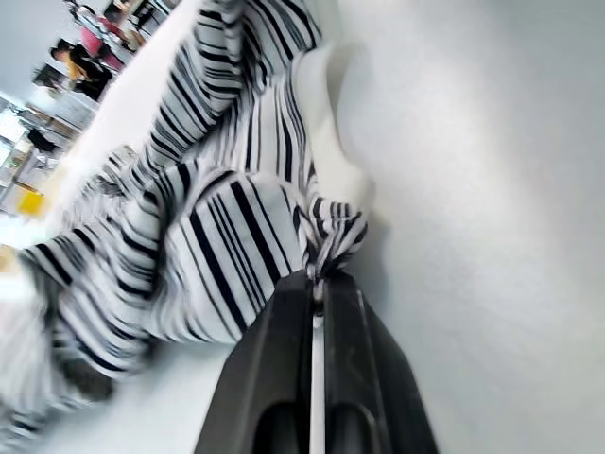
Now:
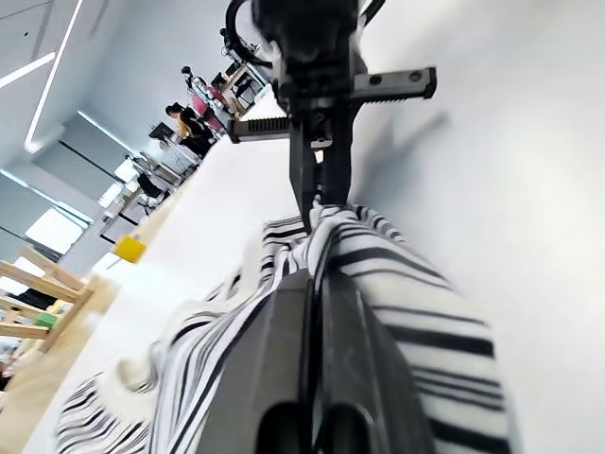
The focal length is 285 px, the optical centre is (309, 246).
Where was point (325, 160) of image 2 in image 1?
moved
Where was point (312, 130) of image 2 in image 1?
moved
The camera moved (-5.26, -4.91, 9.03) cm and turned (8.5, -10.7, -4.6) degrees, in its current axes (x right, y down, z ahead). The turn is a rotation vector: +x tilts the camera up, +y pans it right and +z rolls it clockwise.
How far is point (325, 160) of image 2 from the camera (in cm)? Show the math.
Match in image 1: it moved, so can't triangulate
Estimated depth ≈ 16.5 cm
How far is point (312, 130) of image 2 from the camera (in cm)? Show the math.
Match in image 1: it moved, so can't triangulate
Estimated depth ≈ 16.5 cm
